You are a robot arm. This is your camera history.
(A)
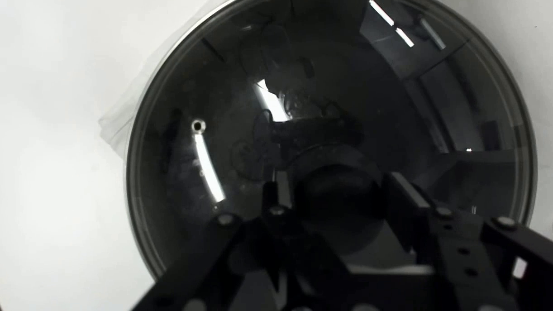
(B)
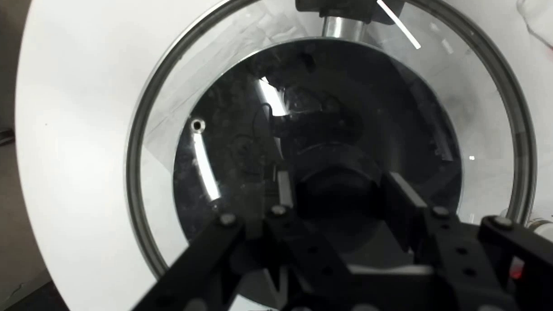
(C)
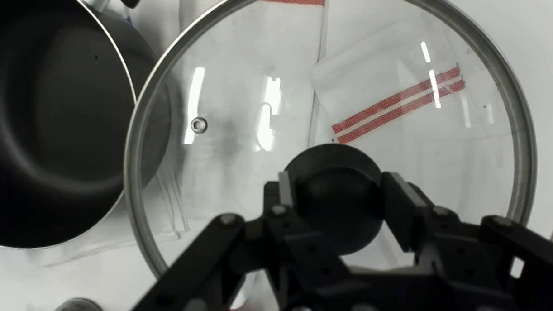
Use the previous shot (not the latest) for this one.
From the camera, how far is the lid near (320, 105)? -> From where the picture was taken, the lid near (320, 105) is about 19.3 cm away.
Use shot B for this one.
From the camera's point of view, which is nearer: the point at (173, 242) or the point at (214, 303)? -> Weighing the point at (173, 242) against the point at (214, 303) for camera distance, the nearer is the point at (214, 303).
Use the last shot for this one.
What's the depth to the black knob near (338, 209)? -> The black knob near (338, 209) sits 15.4 cm from the camera.
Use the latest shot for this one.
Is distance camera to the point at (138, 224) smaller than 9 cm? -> Nope
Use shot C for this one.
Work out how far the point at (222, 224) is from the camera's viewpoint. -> The image puts the point at (222, 224) at a depth of 11.4 cm.
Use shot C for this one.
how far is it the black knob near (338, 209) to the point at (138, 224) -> Measured in 3D, the distance from the black knob near (338, 209) to the point at (138, 224) is 13.2 cm.
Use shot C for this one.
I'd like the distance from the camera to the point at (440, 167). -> Seen from the camera, the point at (440, 167) lies at a depth of 37.1 cm.
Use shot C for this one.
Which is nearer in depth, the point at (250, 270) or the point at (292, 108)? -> Weighing the point at (250, 270) against the point at (292, 108) for camera distance, the nearer is the point at (250, 270).
